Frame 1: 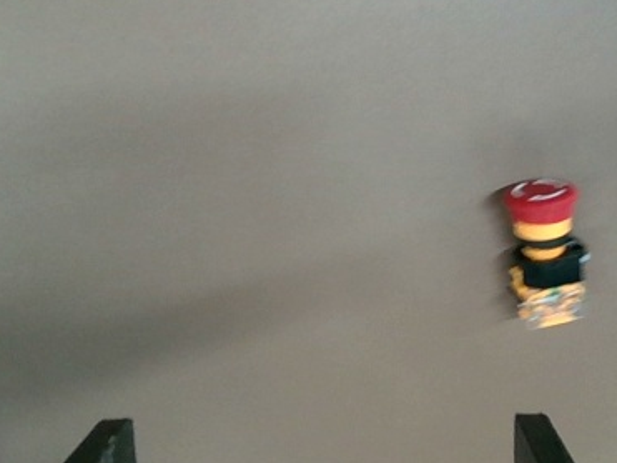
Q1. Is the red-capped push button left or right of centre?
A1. right

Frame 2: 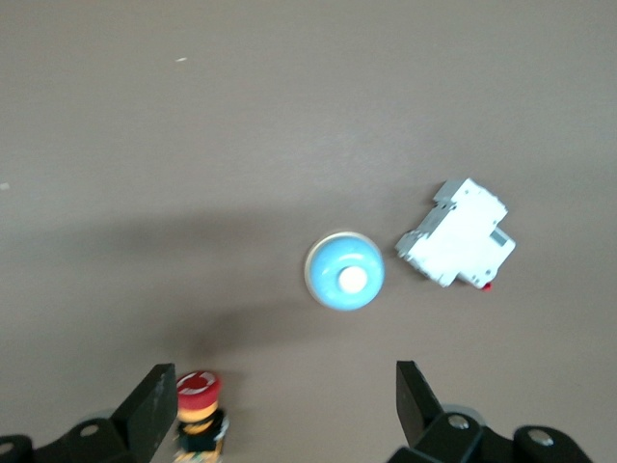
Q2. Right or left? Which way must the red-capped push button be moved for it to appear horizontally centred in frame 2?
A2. right

